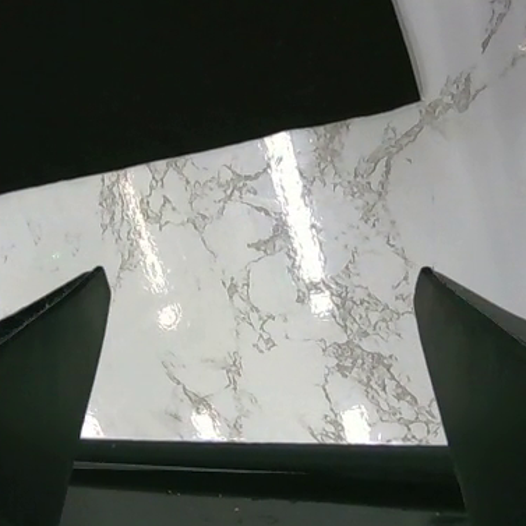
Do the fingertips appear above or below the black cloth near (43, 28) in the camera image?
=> Below
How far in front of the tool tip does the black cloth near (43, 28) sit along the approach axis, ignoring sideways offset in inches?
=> Around 5.8in
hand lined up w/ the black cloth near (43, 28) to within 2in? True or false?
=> False
